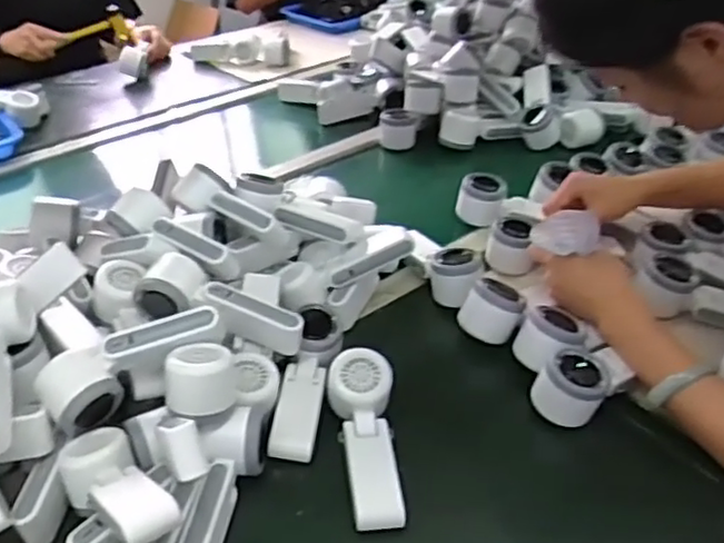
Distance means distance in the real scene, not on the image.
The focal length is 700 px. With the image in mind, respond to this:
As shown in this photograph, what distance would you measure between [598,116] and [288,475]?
786mm

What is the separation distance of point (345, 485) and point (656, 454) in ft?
0.92

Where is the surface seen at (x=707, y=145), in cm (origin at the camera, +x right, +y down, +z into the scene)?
(49.4, -18.1, 104.5)

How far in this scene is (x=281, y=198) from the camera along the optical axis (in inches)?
32.84

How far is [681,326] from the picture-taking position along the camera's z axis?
2.715 ft

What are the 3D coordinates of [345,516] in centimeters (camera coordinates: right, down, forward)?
(-1.4, 20.2, 58.1)

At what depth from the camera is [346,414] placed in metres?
0.65

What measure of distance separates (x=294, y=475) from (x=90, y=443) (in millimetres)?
176

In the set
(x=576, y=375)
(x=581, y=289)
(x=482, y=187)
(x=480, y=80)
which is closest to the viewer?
(x=576, y=375)

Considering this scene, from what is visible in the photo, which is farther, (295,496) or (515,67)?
(515,67)

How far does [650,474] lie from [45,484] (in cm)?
50.7

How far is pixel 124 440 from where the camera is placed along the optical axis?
573 millimetres

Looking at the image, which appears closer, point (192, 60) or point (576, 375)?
point (576, 375)

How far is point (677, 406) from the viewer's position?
639mm

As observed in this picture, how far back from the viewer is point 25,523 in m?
0.53

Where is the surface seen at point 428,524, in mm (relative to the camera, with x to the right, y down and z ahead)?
(54, 207, 582)

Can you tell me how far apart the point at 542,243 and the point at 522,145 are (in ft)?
1.45

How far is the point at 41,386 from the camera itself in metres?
0.57

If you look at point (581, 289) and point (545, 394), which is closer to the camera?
point (545, 394)

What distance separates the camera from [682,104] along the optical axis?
607 mm

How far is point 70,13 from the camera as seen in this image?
174.9 cm

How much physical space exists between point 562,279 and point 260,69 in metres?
1.02

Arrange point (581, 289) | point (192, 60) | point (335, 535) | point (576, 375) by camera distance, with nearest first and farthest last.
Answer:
point (335, 535), point (576, 375), point (581, 289), point (192, 60)
